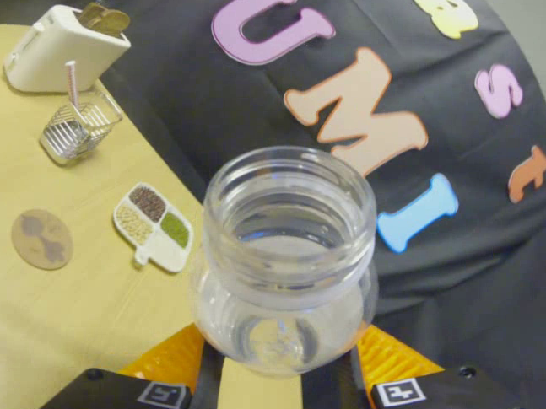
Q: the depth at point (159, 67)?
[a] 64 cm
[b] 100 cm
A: a
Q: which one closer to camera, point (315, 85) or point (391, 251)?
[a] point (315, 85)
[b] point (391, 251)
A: a
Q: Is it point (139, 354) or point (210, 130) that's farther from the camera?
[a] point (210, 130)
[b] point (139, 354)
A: a
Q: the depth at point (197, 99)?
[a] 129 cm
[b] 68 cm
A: b
